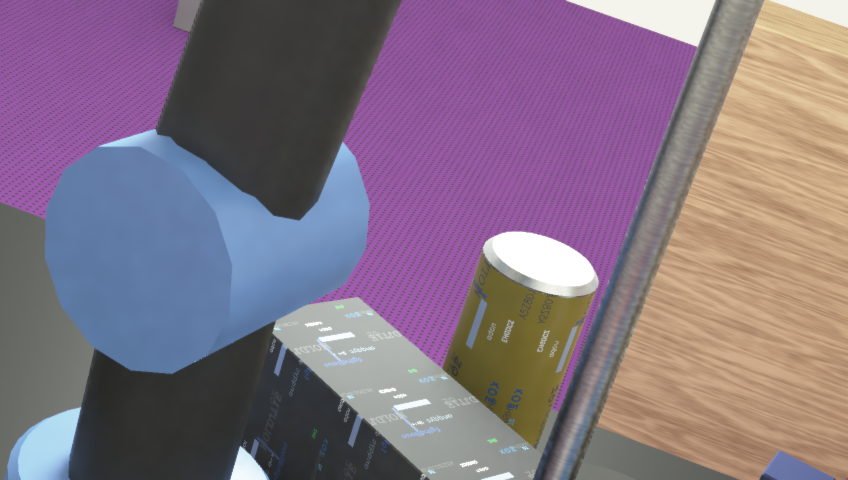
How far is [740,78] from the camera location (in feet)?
8.083

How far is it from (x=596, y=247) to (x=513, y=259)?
270.1 centimetres

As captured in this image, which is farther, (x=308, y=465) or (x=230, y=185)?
(x=308, y=465)

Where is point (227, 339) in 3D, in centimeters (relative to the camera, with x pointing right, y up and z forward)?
(-8.0, -4.0, 67.0)

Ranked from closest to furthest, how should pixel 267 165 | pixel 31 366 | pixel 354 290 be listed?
pixel 267 165
pixel 31 366
pixel 354 290

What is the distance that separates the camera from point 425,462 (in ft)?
2.547

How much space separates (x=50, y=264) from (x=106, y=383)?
61mm

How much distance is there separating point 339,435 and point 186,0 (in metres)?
3.288

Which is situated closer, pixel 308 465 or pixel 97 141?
pixel 308 465

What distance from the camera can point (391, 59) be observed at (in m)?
4.267

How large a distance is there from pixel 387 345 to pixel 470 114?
3.232m

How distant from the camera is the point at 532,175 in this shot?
12.576 ft

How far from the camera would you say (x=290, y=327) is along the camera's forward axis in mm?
853

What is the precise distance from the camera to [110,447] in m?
0.725

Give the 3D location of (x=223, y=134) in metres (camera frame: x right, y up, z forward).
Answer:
(-0.079, 0.042, 0.652)

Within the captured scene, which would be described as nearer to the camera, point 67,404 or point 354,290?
point 67,404

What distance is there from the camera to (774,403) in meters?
2.645

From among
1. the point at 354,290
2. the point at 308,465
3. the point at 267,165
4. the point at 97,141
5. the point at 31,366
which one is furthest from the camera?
the point at 97,141

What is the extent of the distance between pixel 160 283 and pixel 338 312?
226 millimetres

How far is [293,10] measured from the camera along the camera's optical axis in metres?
0.625

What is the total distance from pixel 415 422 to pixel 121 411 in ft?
0.513

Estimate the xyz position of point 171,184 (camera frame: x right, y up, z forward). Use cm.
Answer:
(-10.0, 2.2, 65.0)

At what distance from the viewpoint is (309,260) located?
0.698 meters
